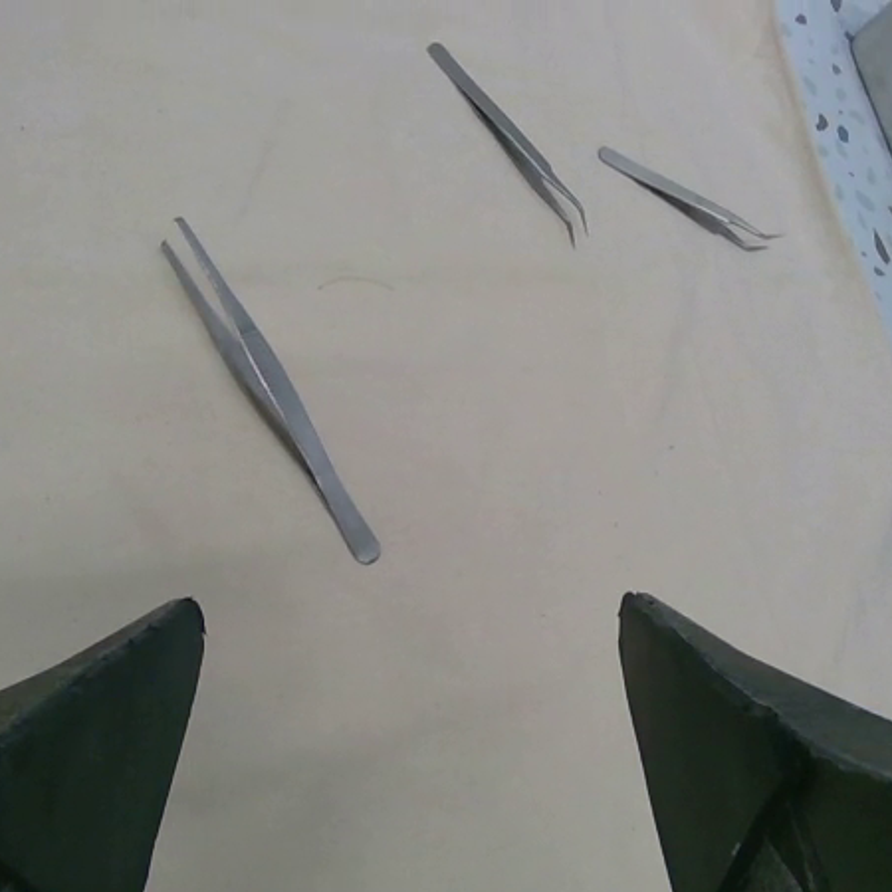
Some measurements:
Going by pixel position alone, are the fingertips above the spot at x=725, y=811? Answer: Yes.
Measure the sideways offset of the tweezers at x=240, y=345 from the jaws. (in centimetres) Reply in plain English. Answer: To line the gripper up with the tweezers at x=240, y=345, it needs to move 6.7cm left.
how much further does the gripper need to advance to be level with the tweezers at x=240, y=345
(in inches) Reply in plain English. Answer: For the fingertips to be even with the tweezers at x=240, y=345, the arm must advance 5.5in.
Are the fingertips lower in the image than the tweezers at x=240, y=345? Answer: Yes.
